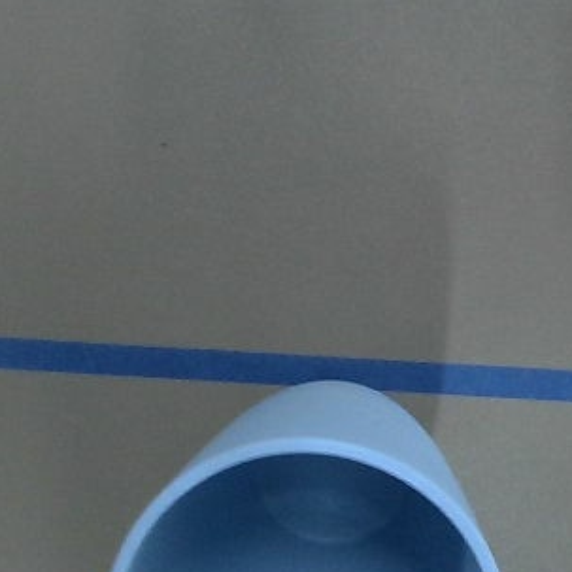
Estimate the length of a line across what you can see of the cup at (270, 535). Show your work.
Real size ≈ 6.9 cm
Edge pixels: (129, 535), (482, 535)
Apparent size = 482 - 129 = 353 px
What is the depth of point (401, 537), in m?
0.267
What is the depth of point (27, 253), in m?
0.268
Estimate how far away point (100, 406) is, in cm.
27.2
